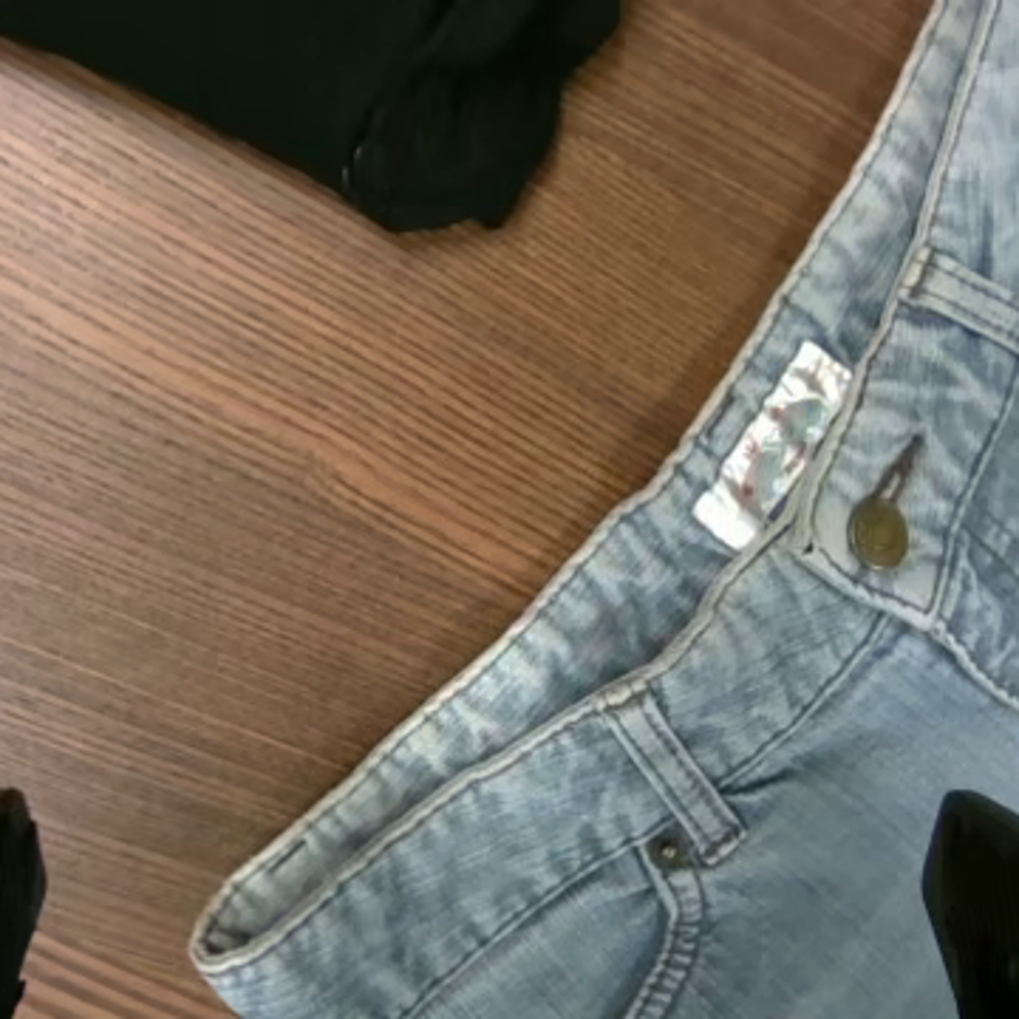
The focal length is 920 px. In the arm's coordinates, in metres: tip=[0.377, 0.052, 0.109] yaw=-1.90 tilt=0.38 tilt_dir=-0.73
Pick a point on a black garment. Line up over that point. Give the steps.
Black garment: at (392, 94)
Going straight down, the gripper lands at: (407, 599)
Gap right in the picture ~ -0.004 m
Gap up in the picture ~ 0.102 m
Picture right, in the arm's axes = (cos(yaw), sin(yaw)) = (cos(-1.90), sin(-1.90)) = (-0.323, -0.946)
Picture up, in the arm's axes = (-sin(yaw), cos(yaw)) = (0.946, -0.323)
Move = gap right * picture right + gap up * picture up = -0.004 * (-0.323, -0.946) + 0.102 * (0.946, -0.323) = (0.098, -0.029) m
Goal = tip + move = (0.377, 0.052) + (0.098, -0.029) = (0.475, 0.023) m
Length of the move = sqrt(0.098**2 + (-0.029)**2) = 0.102 m
Lined up to begin with (within 0.02 m)? 0.102 >= 0.02, so no
